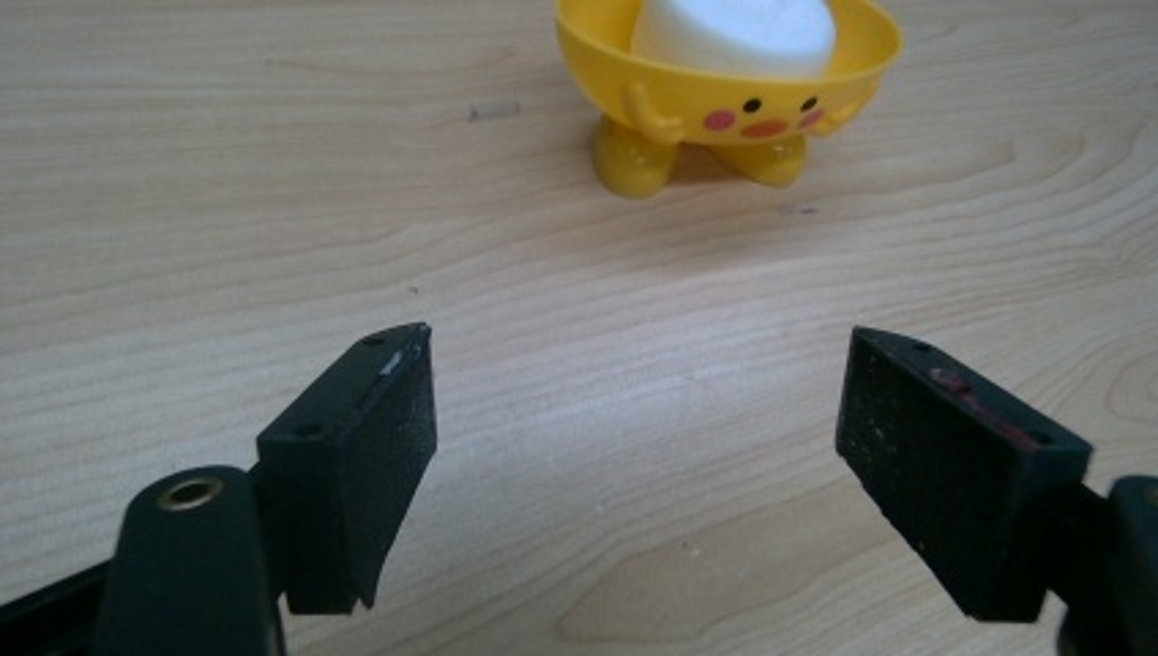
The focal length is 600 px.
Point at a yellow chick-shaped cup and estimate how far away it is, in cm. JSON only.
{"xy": [730, 83], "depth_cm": 17.5}
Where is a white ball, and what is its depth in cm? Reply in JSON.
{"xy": [738, 36], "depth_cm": 17.8}
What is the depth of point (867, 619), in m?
0.152
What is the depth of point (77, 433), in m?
0.144
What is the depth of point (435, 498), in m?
0.150
